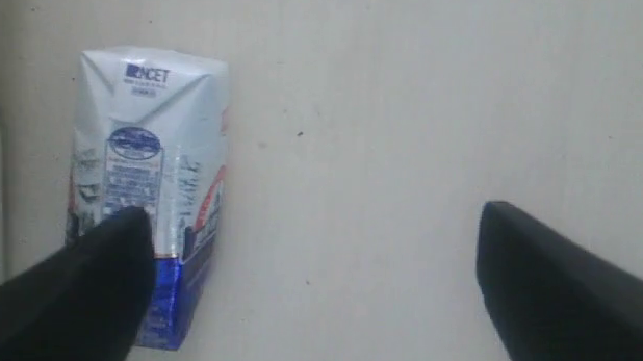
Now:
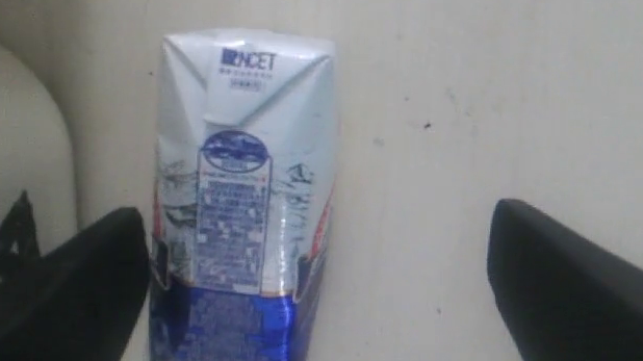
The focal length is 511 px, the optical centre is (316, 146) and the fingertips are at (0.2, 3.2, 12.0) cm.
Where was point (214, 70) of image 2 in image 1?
[120, 80]
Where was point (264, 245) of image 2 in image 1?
[156, 217]
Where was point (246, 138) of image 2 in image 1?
[144, 133]
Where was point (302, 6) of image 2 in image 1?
[202, 32]
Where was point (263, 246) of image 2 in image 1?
[156, 217]
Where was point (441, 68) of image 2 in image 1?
[310, 90]
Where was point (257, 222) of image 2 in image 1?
[151, 199]
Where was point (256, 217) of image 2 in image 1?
[150, 195]
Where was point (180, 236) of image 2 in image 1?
[89, 209]
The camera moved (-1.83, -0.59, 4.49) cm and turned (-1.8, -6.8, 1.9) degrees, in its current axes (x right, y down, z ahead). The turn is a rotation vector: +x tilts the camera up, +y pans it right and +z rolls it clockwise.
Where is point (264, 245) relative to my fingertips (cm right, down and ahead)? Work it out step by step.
In image 1: (156, 217)
Lens distortion: small
Without the rotation = (156, 217) rotated by (1.8, 6.8, -1.9) degrees = (223, 203)
Parallax in y = 203 - 245 = -42 px
Pixels from centre = 203 - 146 = 57 px
Depth = (focal length · move down - pixels from centre · move ahead) / parallax = (511 · (-0.59) - 57 · 4.49) / (-42) = (-301.49 - 255.93) / (-42) = -557.42 / (-42) = 13.3 cm
Right of the camera = (x - centre x) · depth / focal length = (264 - 316) · 13.3 / 511 = -1.4 cm
Down from the camera = (y - centre y) · depth / focal length = (245 - 146) · 13.3 / 511 = 2.6 cm
From the fingertips = (right, down, depth) - fingertips = (-1.4, 2.6, 13.3) - (0.2, 3.2, 12.0) = (-1.6, -0.6, 1.3) cm
Between the fingers? maybe
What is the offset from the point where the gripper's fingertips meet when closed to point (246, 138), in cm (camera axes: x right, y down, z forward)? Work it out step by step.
In image 1: (144, 133)
Lens distortion: small
Without the rotation = (144, 133) rotated by (1.8, 6.8, -1.9) degrees = (208, 122)
Parallax in x = 208 - 246 = -38 px
Pixels from centre = 208 - 316 = -108 px
Depth = (focal length · move right - pixels from centre · move ahead) / parallax = (511 · (-1.83) - (-108) · 4.49) / (-38) = (-935.13 - (-484.92)) / (-38) = -450.21 / (-38) = 11.8 cm
Right of the camera = (x - centre x) · depth / focal length = (246 - 316) · 11.8 / 511 = -1.6 cm
Down from the camera = (y - centre y) · depth / focal length = (138 - 146) · 11.8 / 511 = -0.2 cm
From the fingertips = (right, down, depth) - fingertips = (-1.6, -0.2, 11.8) - (0.2, 3.2, 12.0) = (-1.8, -3.4, -0.2) cm
Between the fingers? no
